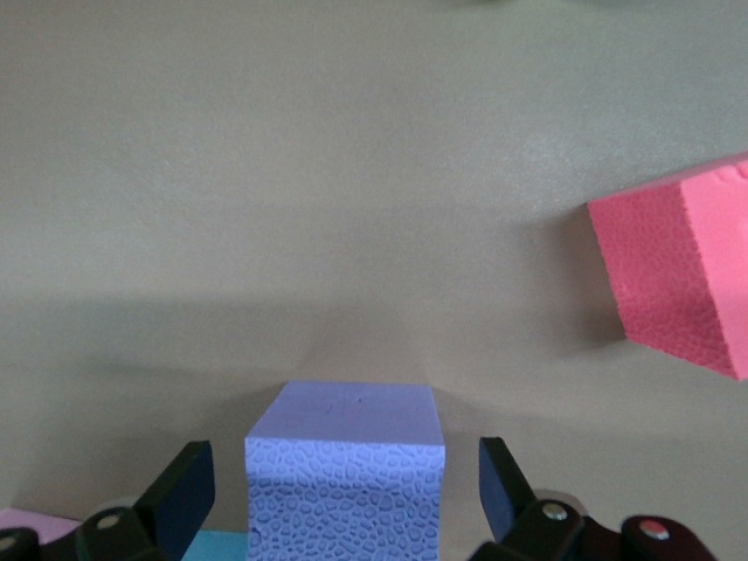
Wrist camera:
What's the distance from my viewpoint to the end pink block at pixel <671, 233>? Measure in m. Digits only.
0.13

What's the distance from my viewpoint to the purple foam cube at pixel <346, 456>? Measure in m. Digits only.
0.13

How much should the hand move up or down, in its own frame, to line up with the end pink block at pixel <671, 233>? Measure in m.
up 0.08

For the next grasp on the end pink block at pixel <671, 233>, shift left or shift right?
right

